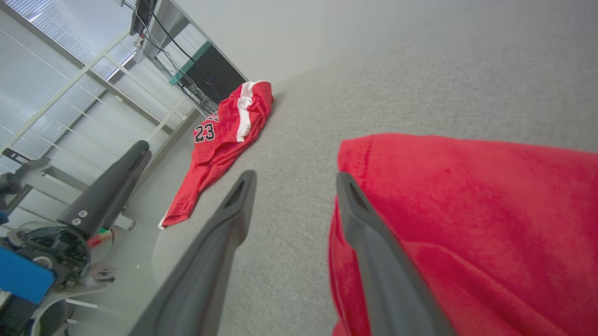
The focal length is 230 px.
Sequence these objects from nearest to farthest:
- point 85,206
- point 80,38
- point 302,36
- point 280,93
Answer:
point 85,206, point 280,93, point 302,36, point 80,38

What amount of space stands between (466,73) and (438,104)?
0.04m

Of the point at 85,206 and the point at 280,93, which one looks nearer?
the point at 85,206

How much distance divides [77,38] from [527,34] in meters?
3.34

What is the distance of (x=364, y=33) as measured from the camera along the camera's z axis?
2.100 ft

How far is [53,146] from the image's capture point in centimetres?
193.4

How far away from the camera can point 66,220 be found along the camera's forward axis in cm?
14.8

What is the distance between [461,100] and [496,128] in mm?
42

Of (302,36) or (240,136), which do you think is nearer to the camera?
(240,136)

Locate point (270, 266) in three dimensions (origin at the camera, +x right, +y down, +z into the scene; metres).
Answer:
(-0.025, 0.091, 0.205)

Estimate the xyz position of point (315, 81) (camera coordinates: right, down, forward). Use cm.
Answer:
(3.0, -14.8, 40.8)

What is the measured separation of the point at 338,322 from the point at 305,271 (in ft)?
0.15

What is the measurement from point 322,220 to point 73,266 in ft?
0.59

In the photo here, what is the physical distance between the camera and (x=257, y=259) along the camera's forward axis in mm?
220

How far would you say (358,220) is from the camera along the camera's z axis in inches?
3.17

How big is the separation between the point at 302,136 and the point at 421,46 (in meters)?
0.18

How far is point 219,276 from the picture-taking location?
0.07 metres

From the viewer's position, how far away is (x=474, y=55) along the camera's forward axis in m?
0.20

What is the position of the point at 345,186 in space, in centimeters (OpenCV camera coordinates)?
(2.0, 0.9, 9.7)

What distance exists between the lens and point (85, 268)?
155mm

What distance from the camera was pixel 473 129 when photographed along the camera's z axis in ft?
0.53

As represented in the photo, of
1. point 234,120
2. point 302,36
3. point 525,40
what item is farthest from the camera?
point 302,36

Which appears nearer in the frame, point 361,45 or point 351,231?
point 351,231
